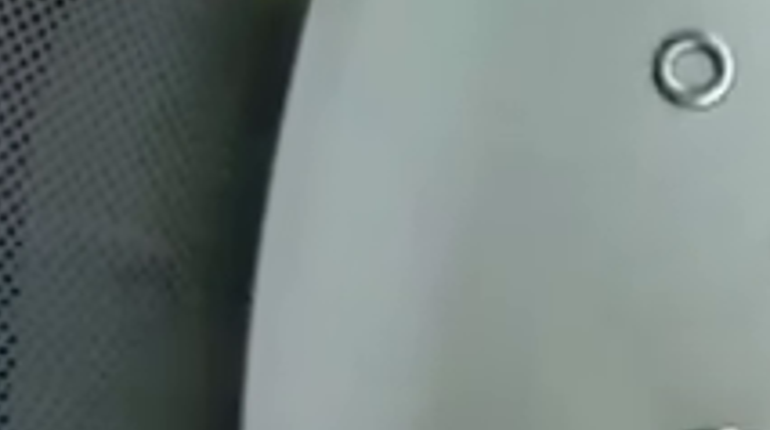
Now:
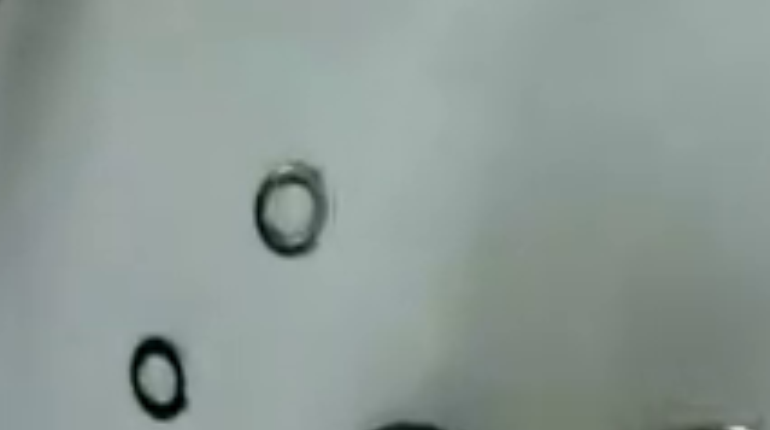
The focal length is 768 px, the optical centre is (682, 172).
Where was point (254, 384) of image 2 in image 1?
out of view
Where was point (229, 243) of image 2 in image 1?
out of view
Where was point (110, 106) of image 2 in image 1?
out of view
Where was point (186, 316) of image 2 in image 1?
[714, 15]
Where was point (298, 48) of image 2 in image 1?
out of view
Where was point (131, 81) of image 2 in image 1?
out of view
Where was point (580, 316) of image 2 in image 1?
out of view
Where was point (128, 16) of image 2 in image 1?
out of view
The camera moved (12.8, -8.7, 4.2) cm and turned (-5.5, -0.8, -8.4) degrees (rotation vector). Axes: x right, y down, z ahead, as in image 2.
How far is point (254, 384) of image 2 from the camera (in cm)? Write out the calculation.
Same point in image 1: out of view, so can't triangulate
Depth by eye ~ 14.0 cm
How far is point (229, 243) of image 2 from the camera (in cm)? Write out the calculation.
Same point in image 1: out of view, so can't triangulate
Depth by eye ~ 14.5 cm
